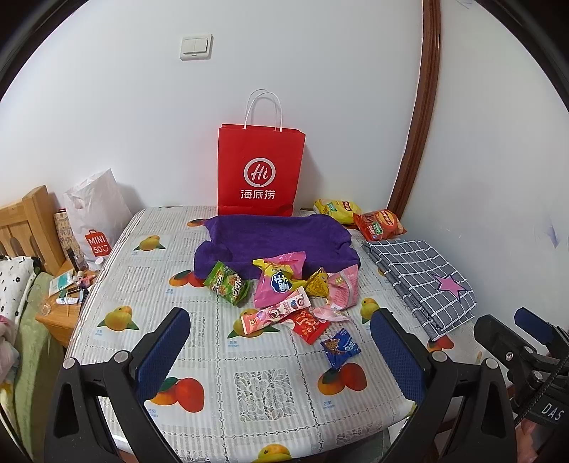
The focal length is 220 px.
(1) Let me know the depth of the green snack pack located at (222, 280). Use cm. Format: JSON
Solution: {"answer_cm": 37.6}
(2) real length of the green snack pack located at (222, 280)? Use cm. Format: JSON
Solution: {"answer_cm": 7.7}
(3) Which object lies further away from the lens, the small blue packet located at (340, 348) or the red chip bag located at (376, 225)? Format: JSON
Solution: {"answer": "red chip bag"}
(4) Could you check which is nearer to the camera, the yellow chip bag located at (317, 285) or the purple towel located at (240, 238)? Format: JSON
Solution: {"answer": "yellow chip bag"}
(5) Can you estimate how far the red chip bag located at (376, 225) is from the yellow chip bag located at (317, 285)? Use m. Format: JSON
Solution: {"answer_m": 0.356}
